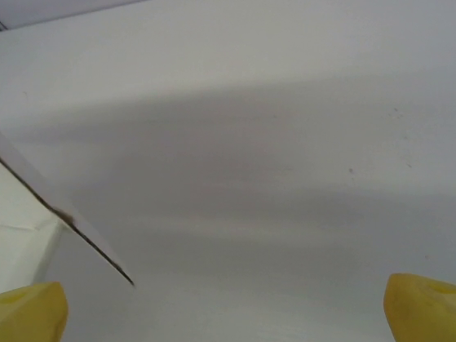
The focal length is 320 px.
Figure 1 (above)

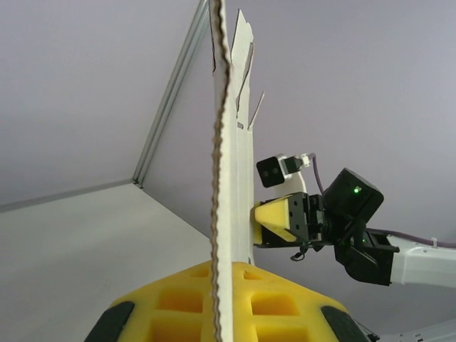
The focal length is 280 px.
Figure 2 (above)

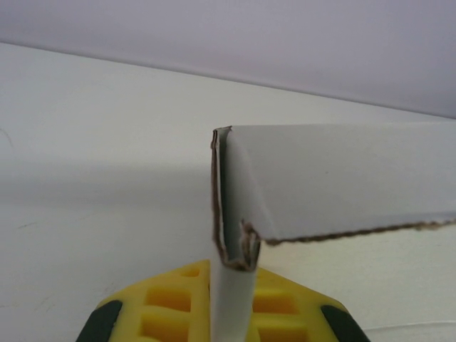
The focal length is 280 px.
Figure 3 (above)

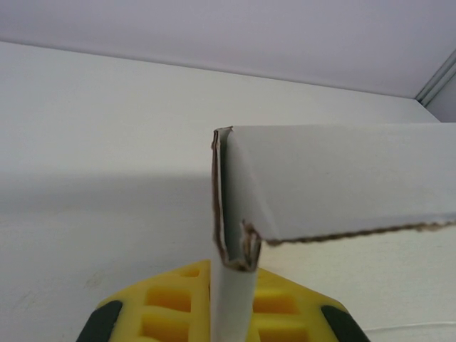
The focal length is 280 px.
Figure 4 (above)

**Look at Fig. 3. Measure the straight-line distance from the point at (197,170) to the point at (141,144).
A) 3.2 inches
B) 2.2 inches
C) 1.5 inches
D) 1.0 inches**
A)

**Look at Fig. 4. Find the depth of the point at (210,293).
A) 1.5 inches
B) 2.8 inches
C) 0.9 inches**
B)

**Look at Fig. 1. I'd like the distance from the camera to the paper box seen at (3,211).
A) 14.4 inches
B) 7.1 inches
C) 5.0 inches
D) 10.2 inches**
A)

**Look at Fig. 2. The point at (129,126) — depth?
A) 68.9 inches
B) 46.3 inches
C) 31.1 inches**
C)

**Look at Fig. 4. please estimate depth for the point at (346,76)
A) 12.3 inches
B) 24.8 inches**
B)

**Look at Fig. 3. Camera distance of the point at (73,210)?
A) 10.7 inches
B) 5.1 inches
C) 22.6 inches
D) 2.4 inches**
A)

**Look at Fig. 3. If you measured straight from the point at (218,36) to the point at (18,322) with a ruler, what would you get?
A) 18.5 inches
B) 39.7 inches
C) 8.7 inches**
A)

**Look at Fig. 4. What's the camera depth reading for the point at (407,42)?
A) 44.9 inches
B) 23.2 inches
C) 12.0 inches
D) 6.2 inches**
B)

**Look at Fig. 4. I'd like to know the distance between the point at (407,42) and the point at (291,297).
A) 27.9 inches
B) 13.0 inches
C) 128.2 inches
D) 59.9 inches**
A)

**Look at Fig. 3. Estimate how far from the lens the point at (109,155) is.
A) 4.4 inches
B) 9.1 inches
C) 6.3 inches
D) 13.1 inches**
D)

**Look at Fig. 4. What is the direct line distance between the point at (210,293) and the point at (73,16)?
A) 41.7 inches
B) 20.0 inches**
B)

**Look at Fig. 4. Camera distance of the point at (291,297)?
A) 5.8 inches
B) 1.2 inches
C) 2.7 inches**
C)

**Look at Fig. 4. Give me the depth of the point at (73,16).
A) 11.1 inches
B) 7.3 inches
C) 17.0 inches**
C)

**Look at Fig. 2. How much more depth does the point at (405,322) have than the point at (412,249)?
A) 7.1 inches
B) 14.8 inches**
B)

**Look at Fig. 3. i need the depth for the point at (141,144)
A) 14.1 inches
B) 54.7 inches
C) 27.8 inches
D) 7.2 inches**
A)

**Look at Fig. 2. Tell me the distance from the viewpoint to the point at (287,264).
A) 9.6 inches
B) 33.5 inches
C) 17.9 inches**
B)

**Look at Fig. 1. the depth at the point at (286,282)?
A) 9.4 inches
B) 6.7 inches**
A)

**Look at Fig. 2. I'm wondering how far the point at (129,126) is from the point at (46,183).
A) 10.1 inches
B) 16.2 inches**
A)

